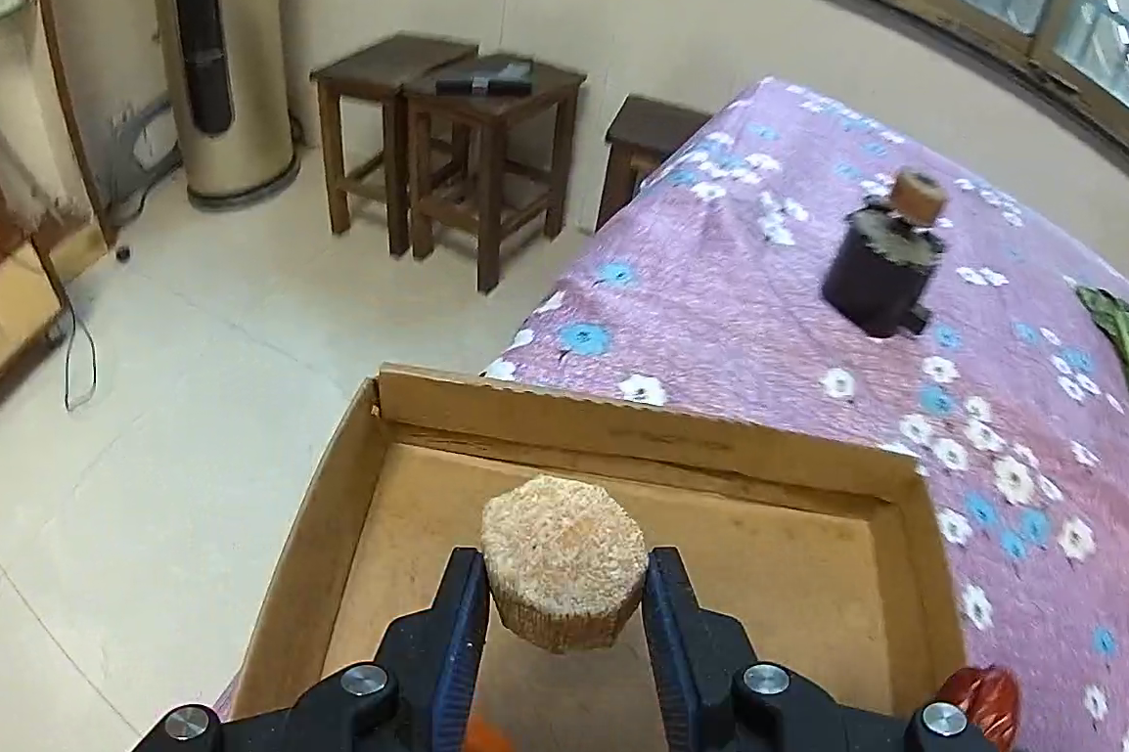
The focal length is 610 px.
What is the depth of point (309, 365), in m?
1.220
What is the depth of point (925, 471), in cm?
25.5
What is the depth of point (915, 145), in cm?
54.9
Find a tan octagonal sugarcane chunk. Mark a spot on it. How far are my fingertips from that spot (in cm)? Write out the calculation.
Where the fingertips would meet: at (561, 567), depth ≈ 13.1 cm
Tan octagonal sugarcane chunk: at (564, 561), depth ≈ 10.8 cm
Forward = object depth − fingertip depth = 10.8 − 13.1 = -2.3 cm
Right of the fingertips ≈ 0.1 cm
Down from the fingertips ≈ -0.7 cm
Straight-line distance = √(forward² + right² + down²) = √((-2.3)² + 0.1² + (-0.7)²) = 2.4 cm
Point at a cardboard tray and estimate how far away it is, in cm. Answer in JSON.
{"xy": [653, 437], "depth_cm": 20.1}
